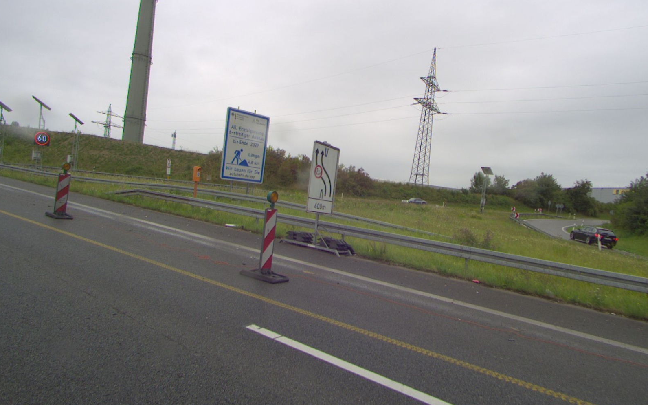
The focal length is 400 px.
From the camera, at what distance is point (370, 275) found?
8.53 meters

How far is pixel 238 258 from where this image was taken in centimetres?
867

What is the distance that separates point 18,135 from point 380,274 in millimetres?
82510

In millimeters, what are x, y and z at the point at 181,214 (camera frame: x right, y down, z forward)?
(-5941, 507, 17207)

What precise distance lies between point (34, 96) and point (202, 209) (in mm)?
25995

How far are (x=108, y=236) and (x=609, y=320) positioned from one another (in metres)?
10.5

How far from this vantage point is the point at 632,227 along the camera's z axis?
39.1m

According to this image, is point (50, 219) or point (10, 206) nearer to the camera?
point (50, 219)

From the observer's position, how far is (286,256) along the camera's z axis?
9.73 m

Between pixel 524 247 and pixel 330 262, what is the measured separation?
10522 mm

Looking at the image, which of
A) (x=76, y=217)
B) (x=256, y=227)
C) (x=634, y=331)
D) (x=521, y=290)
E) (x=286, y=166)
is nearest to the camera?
(x=634, y=331)

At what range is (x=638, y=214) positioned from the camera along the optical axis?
125 feet

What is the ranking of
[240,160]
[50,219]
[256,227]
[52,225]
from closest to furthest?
[52,225]
[50,219]
[256,227]
[240,160]

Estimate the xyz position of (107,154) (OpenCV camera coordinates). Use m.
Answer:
(-33.43, -7.12, 64.53)

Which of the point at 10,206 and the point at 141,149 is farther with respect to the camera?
the point at 141,149

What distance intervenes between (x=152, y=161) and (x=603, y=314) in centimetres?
6568

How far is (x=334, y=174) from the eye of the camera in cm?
1233

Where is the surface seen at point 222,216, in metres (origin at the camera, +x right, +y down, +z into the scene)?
(-4.14, 0.55, 16.80)

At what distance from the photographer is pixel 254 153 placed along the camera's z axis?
25.7m

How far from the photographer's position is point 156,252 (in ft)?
27.1

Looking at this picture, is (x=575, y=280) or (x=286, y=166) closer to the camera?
(x=575, y=280)

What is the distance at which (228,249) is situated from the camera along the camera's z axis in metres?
9.77

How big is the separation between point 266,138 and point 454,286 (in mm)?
19656
